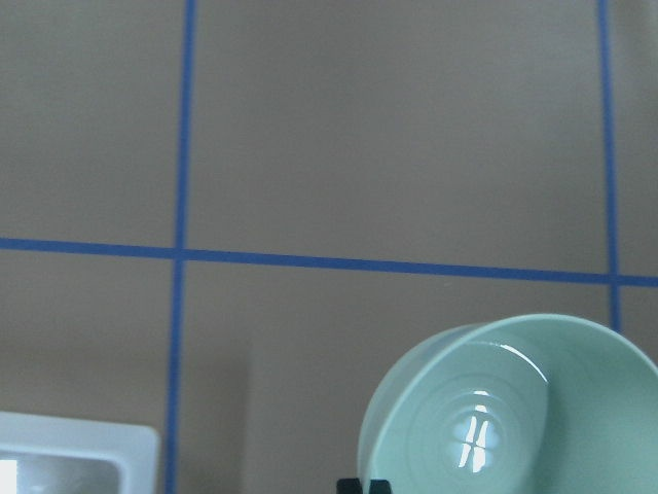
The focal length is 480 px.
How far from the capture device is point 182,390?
1.321ft

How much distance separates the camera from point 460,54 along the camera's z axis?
0.44m

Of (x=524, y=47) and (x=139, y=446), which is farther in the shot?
(x=524, y=47)

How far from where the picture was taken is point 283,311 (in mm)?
412

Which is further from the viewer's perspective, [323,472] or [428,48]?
[428,48]

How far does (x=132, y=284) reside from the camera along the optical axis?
1.343 ft

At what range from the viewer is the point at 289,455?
402 mm

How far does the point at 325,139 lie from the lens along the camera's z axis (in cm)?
42.6

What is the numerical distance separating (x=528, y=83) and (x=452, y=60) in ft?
0.24

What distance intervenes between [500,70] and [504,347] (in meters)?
0.31

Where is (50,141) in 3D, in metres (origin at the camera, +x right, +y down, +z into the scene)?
(-0.244, -0.095, 0.418)

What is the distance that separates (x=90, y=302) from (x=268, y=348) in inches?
6.16

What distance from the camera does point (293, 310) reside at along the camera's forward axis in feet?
1.35

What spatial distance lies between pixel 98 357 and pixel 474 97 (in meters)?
0.40

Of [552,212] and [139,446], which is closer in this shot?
[139,446]

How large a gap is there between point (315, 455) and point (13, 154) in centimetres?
36.7

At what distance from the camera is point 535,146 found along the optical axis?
431 millimetres

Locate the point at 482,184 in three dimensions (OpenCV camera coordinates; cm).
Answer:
(13.7, -5.8, 42.7)

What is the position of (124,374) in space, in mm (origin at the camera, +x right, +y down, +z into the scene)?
(-172, 104, 402)

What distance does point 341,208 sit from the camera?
422mm

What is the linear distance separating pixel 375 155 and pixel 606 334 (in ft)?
0.89
